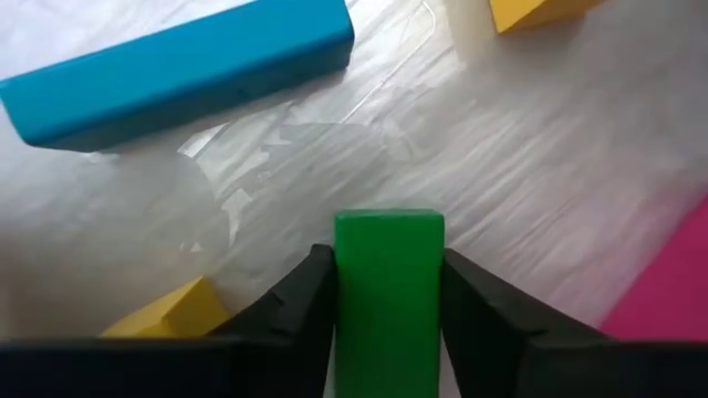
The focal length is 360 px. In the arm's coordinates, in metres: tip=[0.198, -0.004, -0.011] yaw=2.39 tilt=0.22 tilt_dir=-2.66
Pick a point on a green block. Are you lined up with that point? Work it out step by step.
Green block: at (389, 289)
Spot straight below the gripper: (386, 259)
Gap right in the image ≈ -0.002 m
Gap up in the image ≈ -0.002 m
Image right, in the arm's axes = (cos(yaw), sin(yaw)) = (cos(2.39), sin(2.39)) = (-0.731, 0.683)
Image up, in the arm's axes = (-sin(yaw), cos(yaw)) = (-0.683, -0.731)
Move = gap right × image right + gap up × image up = -0.002 × (-0.731, 0.683) + (-0.002) × (-0.683, -0.731) = (0.003, 0.000) m
Goal = tip + move = (0.198, -0.004) + (0.003, 0.000) = (0.201, -0.004) m
Length of the move = √(0.003² + 0.000²) = 0.003 m
Lined up (within 0.02 m)? 0.003 < 0.02, so yes
